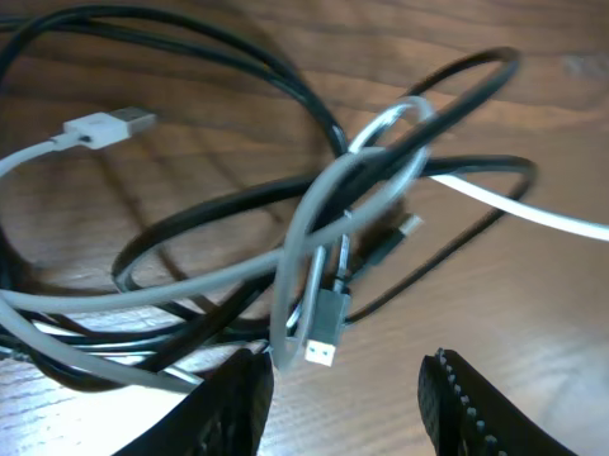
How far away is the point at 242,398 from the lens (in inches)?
3.35

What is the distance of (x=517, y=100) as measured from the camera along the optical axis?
0.238 m

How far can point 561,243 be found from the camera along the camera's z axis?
0.878 ft

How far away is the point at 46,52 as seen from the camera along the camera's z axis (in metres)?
0.150

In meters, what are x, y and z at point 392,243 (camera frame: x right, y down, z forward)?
(0.044, 0.008, 0.202)

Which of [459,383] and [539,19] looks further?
[539,19]

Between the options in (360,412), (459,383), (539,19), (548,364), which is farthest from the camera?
(548,364)

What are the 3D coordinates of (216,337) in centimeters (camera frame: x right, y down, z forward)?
(-3.7, 4.7, 18.0)

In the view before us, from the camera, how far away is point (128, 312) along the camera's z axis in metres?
0.167

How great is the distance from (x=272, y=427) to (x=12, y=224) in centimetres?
13.5

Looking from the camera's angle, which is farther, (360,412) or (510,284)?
(510,284)

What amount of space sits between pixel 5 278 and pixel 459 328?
217mm

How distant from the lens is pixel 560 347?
0.912 ft

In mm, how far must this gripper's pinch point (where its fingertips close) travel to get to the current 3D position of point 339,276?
96

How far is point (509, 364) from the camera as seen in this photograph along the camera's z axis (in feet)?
0.846

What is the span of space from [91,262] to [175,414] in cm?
11.2

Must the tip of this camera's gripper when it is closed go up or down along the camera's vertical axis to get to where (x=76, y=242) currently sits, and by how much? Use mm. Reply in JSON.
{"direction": "up", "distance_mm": 28}

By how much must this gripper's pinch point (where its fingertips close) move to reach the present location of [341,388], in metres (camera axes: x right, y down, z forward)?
(0.010, 0.048, 0.115)

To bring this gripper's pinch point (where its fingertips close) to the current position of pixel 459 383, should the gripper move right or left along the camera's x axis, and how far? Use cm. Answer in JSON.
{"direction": "right", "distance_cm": 2.0}

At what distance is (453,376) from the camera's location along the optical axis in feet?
0.256

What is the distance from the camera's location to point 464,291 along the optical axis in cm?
23.6

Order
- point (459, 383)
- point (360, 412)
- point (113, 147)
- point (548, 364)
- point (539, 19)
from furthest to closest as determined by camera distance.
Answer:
point (548, 364), point (539, 19), point (360, 412), point (113, 147), point (459, 383)

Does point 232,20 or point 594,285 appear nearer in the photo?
point 232,20

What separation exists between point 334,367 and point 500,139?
0.534 feet

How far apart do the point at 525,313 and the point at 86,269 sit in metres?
0.251

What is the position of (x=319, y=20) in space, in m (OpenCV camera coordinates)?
(0.007, -0.094, 0.186)

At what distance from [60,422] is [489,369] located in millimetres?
227
